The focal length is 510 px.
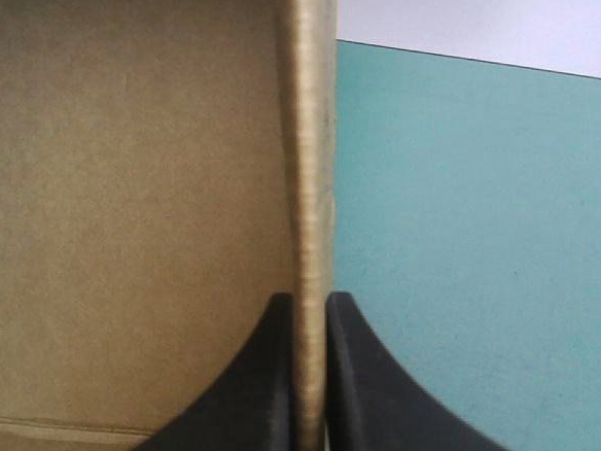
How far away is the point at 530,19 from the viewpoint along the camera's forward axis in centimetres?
47.6

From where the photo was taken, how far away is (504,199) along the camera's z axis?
1.389 feet

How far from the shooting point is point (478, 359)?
0.372 metres

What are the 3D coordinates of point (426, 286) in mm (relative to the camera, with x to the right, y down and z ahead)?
(97, 47, 397)

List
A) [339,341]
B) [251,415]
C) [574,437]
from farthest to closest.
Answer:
[574,437], [339,341], [251,415]

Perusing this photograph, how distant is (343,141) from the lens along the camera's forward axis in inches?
18.06

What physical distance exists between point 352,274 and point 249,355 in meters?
0.319

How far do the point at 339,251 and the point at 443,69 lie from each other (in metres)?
0.216

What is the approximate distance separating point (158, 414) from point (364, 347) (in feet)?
0.396

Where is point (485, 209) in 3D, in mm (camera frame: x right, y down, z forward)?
(152, -13, 420)

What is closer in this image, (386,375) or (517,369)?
(386,375)

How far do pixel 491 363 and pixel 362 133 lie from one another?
218mm

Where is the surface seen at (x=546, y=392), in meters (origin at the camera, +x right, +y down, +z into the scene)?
(0.169, 0.114, 0.360)

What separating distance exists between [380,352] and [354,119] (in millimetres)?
396

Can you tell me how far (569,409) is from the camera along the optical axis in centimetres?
35.4

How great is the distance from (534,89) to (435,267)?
0.205m

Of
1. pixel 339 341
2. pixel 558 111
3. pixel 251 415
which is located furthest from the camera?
pixel 558 111

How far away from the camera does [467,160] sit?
442 millimetres

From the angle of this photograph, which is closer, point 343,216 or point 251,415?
point 251,415

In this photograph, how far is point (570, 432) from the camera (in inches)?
13.71

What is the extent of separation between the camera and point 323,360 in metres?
0.099

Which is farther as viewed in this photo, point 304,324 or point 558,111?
point 558,111

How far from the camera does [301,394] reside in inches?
3.80
